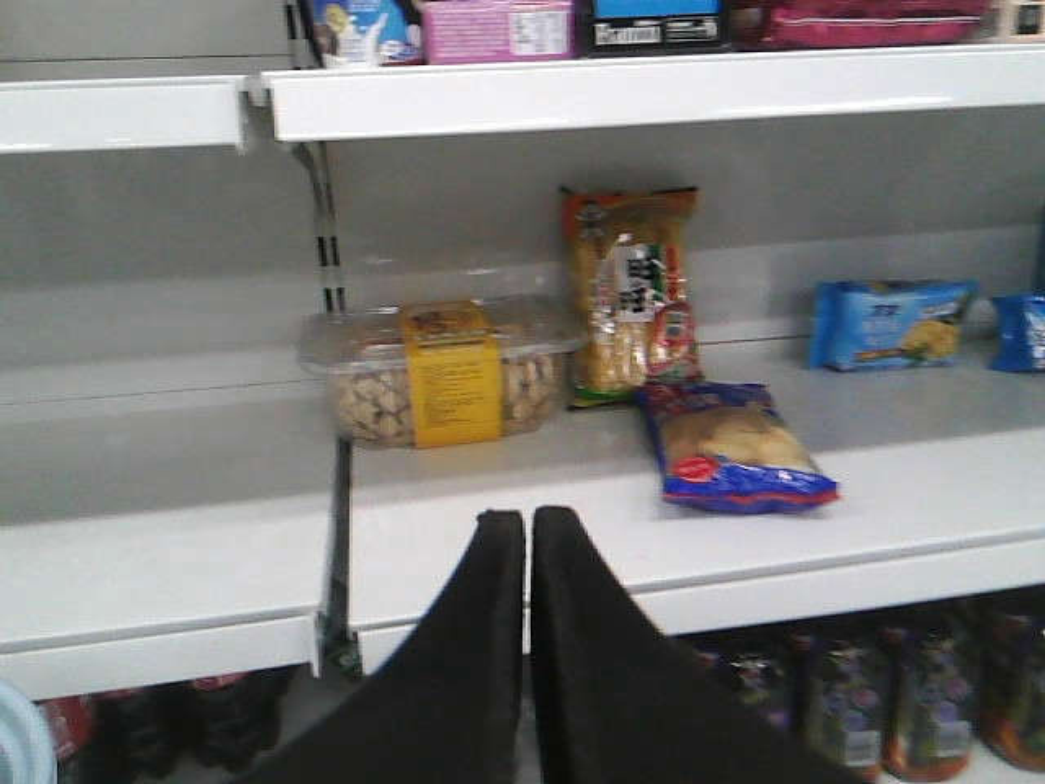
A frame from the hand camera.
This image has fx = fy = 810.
Prompt: Measure the width of the yellow label @ (448, 335) from the image.
(a) 7.3 cm (b) 5.1 cm
Response: (a)

Prompt: Give the depth of the yellow label @ (448, 335) relative to the camera.
(a) 94.4 cm (b) 192.7 cm (c) 66.1 cm (d) 134.9 cm
Response: (c)

